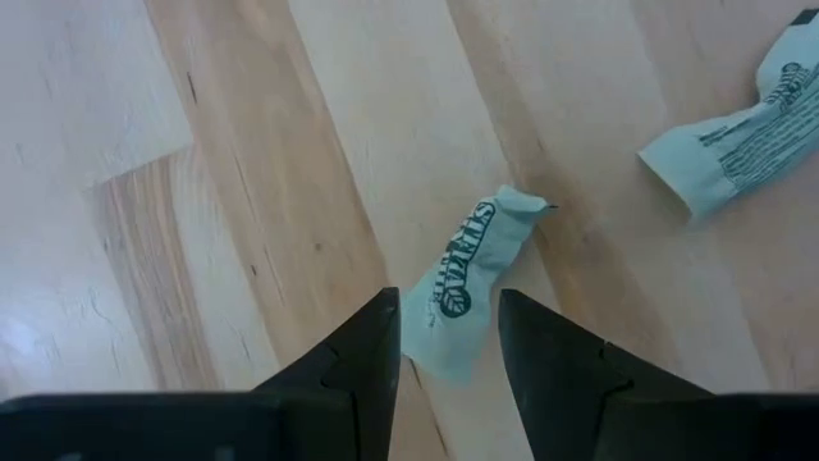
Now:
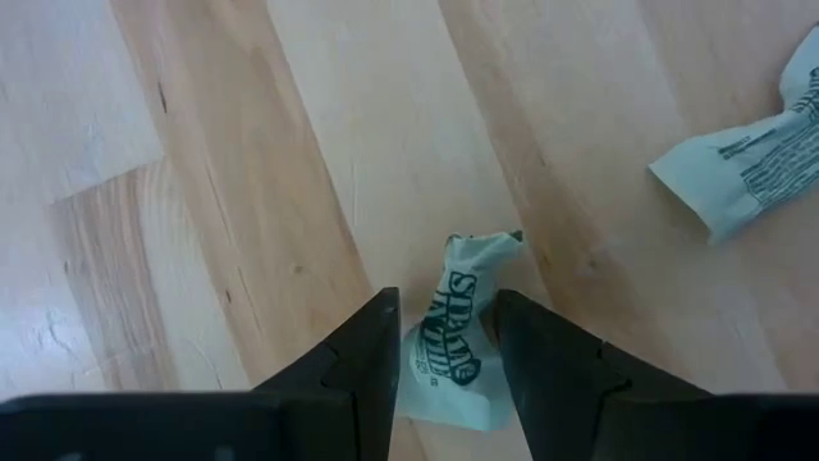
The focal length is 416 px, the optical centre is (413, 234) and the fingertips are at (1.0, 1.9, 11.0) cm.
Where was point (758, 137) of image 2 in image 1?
[734, 126]
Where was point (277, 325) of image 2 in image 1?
[298, 298]
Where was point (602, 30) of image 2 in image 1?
[596, 28]
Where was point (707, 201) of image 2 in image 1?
[688, 184]
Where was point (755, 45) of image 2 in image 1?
[735, 43]
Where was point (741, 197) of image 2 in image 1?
[719, 181]
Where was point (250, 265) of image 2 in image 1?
[274, 243]
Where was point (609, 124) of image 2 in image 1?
[602, 114]
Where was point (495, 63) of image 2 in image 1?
[499, 59]
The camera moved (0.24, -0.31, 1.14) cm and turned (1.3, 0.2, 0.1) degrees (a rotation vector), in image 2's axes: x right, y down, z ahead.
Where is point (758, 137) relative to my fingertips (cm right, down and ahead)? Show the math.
In image 1: (734, 126)
Lens distortion: small
Without the rotation = (734, 126) rotated by (-1.3, -0.2, -0.1) degrees = (730, 136)
Disparity in x = 730 - 758 = -28 px
Pixels from centre = 730 - 413 = 317 px
Depth = (focal length · move right - pixels from centre · move ahead) / disparity = (416 · 0.24 - 317 · 1.14) / (-28) = (99.84 - 361.38) / (-28) = -261.54 / (-28) = 9.3 cm
Right of the camera = (x - centre x) · depth / focal length = (758 - 413) · 9.3 / 416 = 7.7 cm
Down from the camera = (y - centre y) · depth / focal length = (137 - 234) · 9.3 / 416 = -2.2 cm
Offset = (right, down, depth) - fingertips = (7.7, -2.2, 9.3) - (1.0, 1.9, 11.0) = (6.7, -4.1, -1.7) cm
Would the fingertips close on that exact spot? no
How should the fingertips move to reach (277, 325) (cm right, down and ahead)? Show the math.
In image 1: (298, 298)
Lens distortion: small
Without the rotation = (298, 298) rotated by (-1.3, -0.2, -0.1) degrees = (296, 308)
Disparity in x = 296 - 277 = 19 px
Pixels from centre = 296 - 413 = -117 px
Depth = (focal length · move right - pixels from centre · move ahead) / disparity = (416 · 0.24 - (-117) · 1.14) / 19 = (99.84 - (-133.38)) / 19 = 233.22 / 19 = 12.3 cm
Right of the camera = (x - centre x) · depth / focal length = (277 - 413) · 12.3 / 416 = -4.0 cm
Down from the camera = (y - centre y) · depth / focal length = (325 - 234) · 12.3 / 416 = 2.7 cm
Offset = (right, down, depth) - fingertips = (-4.0, 2.7, 12.3) - (1.0, 1.9, 11.0) = (-5.0, 0.8, 1.3) cm
Would the fingertips close on that exact spot? no
